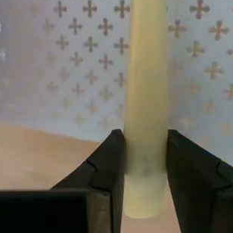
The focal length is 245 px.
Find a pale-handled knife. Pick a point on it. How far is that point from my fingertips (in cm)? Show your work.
Where the fingertips would meet: pixel (142, 140), depth: about 10.9 cm
Pale-handled knife: pixel (146, 74), depth: about 9.3 cm
Forward = object depth - fingertip depth = 9.3 - 10.9 = -1.6 cm
Right of the fingertips: about 0.0 cm
Down from the fingertips: about -2.8 cm
Distance = sqrt(forward^2 + right^2 + down^2) = sqrt((-1.6)^2 + 0.0^2 + (-2.8)^2) = 3.2 cm
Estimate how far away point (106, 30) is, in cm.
11.2
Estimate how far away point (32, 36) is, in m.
0.127
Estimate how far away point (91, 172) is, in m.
0.067
